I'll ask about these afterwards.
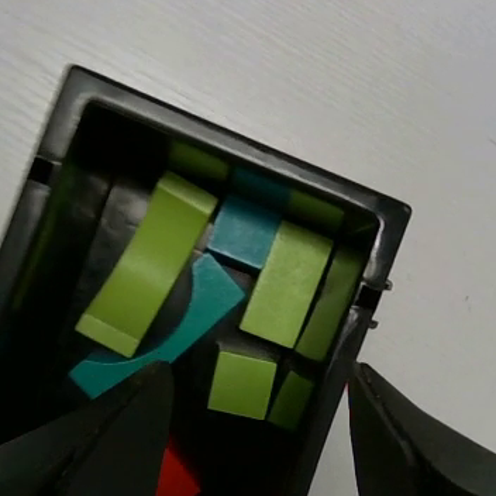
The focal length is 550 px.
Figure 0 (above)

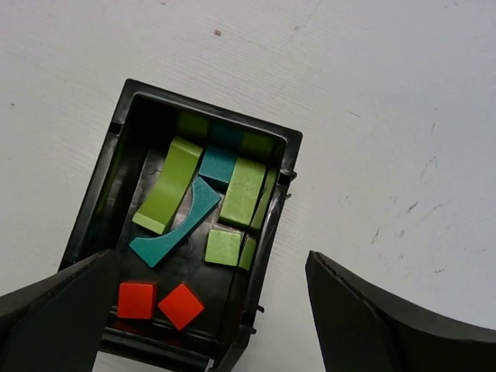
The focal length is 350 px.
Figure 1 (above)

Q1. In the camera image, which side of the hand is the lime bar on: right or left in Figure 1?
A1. left

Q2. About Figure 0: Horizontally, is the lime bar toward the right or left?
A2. left

